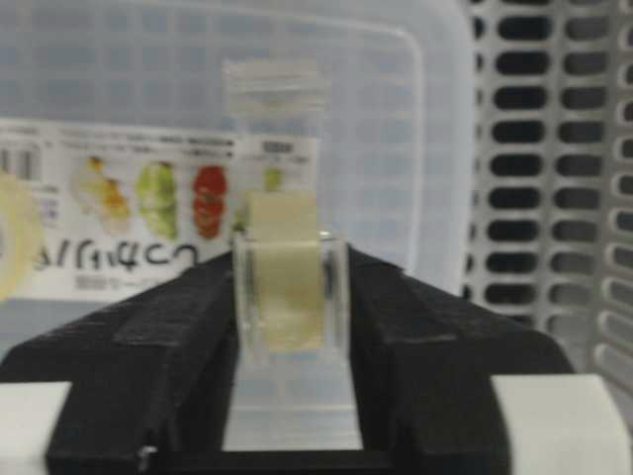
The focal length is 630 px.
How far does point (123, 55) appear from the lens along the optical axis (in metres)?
0.183

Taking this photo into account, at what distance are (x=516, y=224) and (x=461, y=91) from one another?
0.376ft

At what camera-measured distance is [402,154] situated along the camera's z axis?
0.632ft

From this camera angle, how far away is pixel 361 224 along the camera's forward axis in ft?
0.643

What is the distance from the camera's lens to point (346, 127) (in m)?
0.191

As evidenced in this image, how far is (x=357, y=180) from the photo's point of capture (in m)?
0.194

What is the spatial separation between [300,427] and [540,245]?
143mm

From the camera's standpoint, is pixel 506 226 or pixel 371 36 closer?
pixel 371 36

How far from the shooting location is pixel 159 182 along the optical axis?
0.189m

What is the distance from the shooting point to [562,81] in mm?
271

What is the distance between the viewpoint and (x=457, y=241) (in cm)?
19.7

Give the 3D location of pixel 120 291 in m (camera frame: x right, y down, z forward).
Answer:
(-0.057, 0.018, 0.193)

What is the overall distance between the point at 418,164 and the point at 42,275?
0.119 meters

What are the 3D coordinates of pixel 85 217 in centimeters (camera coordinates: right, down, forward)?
(-6.6, -0.5, 18.8)

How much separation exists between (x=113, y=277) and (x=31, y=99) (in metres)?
0.057

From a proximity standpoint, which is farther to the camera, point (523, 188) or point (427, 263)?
point (523, 188)

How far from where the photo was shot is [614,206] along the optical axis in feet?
0.851

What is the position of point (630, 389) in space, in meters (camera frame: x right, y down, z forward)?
(0.133, 0.064, 0.256)

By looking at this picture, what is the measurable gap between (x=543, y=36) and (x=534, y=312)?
0.123 metres

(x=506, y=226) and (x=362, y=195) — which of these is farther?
(x=506, y=226)

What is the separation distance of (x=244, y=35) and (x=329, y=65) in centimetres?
2.7
